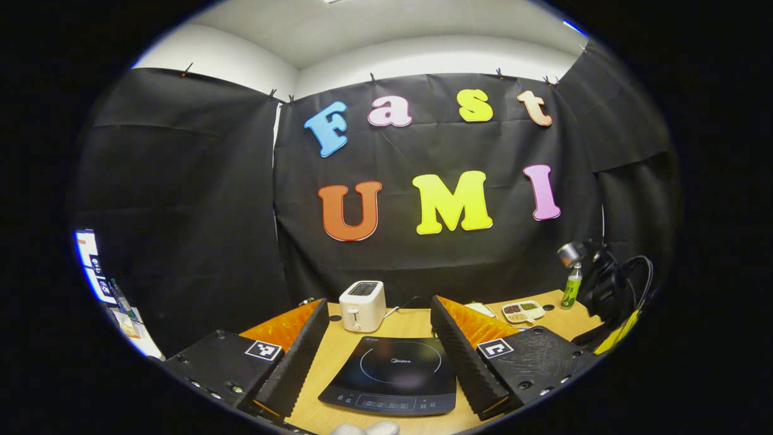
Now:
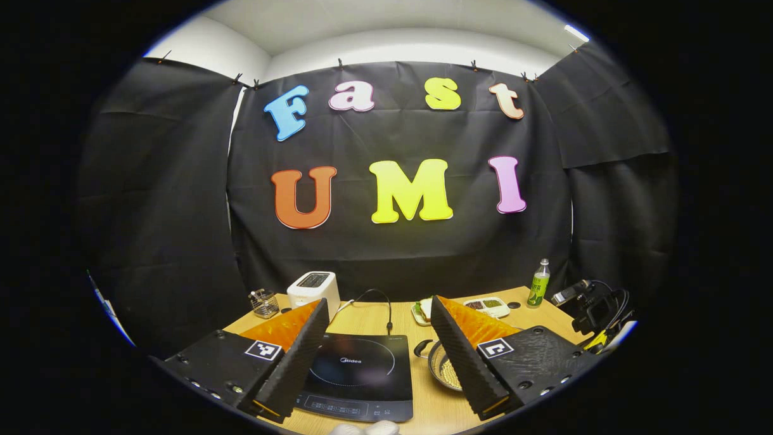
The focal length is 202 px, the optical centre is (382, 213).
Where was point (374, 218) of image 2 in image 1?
[419, 229]
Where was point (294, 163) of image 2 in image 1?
[340, 178]
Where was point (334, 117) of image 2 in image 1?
[375, 133]
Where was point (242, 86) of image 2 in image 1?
[278, 102]
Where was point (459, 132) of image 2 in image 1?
[494, 143]
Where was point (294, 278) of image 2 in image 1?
[343, 287]
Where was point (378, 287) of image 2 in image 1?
[423, 294]
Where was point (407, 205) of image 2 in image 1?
[450, 216]
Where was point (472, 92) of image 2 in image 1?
[502, 102]
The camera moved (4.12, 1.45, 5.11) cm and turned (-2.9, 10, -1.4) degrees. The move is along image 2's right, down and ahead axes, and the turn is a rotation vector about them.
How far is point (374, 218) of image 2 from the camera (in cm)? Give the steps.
Match in image 1: (419, 229)
Lens distortion: small
With the camera's turn undone = (419, 229) rotated by (2.9, -10, 1.4) degrees = (383, 219)
Disparity in x = 383 − 374 = 9 px, too small to triangulate
Estimated depth ≈ 84.1 cm
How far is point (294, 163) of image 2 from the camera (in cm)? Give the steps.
Match in image 1: (340, 178)
Lens distortion: too large to triangulate
Estimated depth ≈ 84.4 cm
